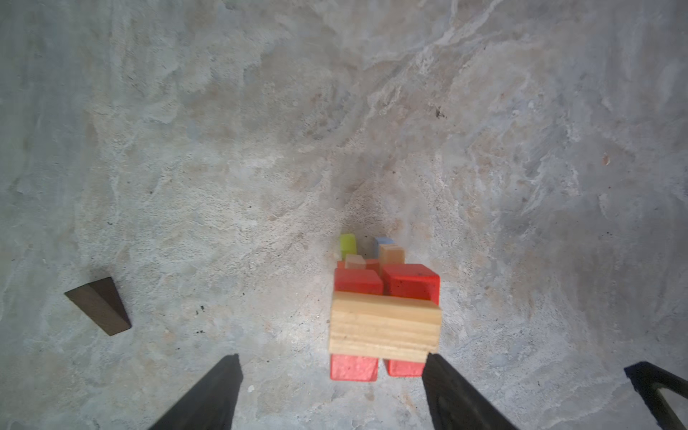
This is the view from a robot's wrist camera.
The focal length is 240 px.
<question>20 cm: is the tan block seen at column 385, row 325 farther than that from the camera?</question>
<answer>No.</answer>
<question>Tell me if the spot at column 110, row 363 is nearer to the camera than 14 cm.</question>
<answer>No.</answer>
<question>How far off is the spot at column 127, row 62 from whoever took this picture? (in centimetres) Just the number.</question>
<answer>25</answer>
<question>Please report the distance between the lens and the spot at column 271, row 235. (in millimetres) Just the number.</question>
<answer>263</answer>
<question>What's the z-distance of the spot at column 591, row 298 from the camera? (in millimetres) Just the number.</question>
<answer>258</answer>
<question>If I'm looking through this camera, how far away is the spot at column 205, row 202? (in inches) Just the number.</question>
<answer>10</answer>
